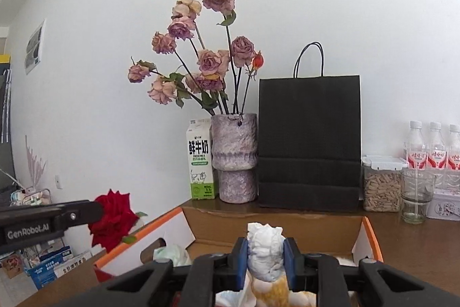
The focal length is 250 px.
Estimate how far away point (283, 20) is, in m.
0.626
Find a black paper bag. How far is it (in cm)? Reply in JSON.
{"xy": [309, 167], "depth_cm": 60.3}
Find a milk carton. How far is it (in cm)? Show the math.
Pixel: (203, 181)
Opposite edges: (197, 120), (205, 198)
Size in pixels = √((205 - 197)² + (198 - 120)²) = 78 px
True size ≈ 23.3 cm
Depth = focal length · true size / size in pixels = 250 · 23.3 / 78 = 74.7 cm
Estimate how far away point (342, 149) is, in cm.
56.6
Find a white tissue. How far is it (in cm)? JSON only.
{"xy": [265, 239], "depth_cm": 13.4}
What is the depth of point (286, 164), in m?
0.620
